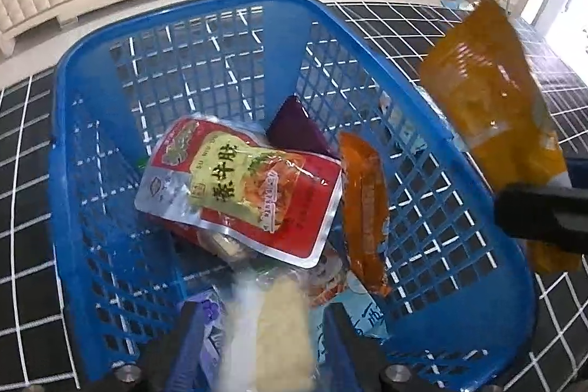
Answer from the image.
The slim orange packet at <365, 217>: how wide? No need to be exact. About 0.03 m
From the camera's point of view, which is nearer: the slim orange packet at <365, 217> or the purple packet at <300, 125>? The slim orange packet
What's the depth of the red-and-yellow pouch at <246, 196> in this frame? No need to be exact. About 0.20 m
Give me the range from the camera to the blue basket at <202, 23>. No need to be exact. About 0.19 m
